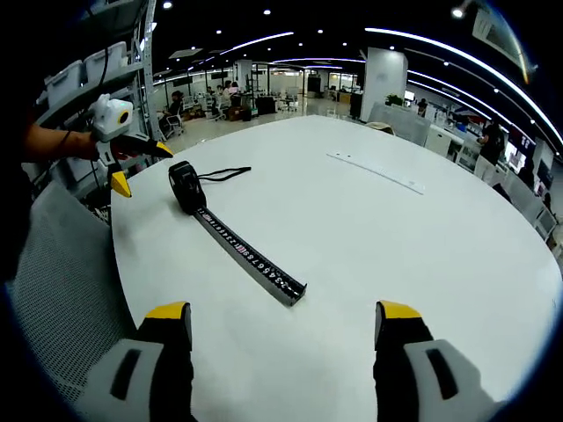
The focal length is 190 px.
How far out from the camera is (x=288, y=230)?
0.28 m

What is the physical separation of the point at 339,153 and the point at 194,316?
539 mm

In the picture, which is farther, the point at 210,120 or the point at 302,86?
the point at 302,86

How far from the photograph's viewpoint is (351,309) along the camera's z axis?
0.605 ft

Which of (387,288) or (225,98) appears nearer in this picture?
(387,288)

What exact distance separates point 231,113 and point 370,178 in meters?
4.74

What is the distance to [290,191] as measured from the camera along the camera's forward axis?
14.23 inches

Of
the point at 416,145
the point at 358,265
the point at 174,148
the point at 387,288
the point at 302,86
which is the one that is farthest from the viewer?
the point at 302,86

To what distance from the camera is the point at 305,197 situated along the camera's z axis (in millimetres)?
345

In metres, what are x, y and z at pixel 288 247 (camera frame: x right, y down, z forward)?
(0.006, 0.041, 0.255)

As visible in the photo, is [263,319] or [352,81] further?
[352,81]

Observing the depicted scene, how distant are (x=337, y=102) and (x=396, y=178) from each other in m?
6.16

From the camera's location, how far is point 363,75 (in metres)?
3.92

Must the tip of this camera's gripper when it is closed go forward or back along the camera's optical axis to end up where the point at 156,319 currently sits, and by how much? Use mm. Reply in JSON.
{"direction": "back", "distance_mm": 54}

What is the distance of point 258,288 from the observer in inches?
8.17

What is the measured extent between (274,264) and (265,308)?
0.180 feet

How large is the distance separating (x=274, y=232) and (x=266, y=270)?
0.246 feet

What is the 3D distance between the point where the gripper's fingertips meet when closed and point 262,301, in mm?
83

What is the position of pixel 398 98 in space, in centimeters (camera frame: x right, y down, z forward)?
(198.5, -209.5, 230.6)

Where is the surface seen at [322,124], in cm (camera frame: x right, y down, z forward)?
(19.1, -47.1, 84.3)

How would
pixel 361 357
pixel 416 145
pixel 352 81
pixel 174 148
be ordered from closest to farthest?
pixel 361 357
pixel 416 145
pixel 174 148
pixel 352 81

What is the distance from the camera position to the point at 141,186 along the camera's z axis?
40.5 centimetres

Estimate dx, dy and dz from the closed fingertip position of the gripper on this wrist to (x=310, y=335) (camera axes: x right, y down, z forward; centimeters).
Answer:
(2.2, 6.0, 3.9)

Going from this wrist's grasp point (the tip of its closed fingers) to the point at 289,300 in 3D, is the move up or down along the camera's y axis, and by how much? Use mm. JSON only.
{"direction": "down", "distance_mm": 28}

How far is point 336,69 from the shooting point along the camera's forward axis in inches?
179.92

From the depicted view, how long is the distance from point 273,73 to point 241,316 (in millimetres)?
6886

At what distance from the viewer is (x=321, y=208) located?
320 mm
